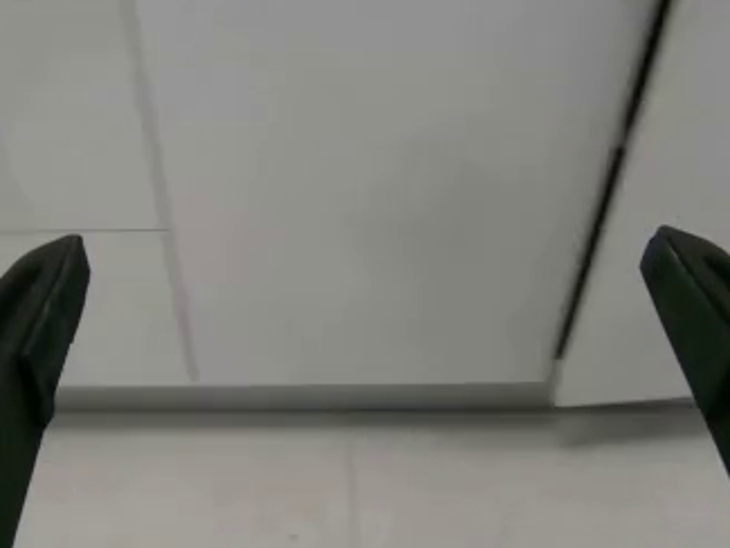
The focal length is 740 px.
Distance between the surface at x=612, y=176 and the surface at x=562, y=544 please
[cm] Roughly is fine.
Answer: 40 cm
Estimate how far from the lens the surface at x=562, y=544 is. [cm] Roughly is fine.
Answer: 79 cm
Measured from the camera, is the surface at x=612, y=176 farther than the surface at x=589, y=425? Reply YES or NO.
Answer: NO
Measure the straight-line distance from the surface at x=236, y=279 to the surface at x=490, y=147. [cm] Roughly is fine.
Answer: 26 cm
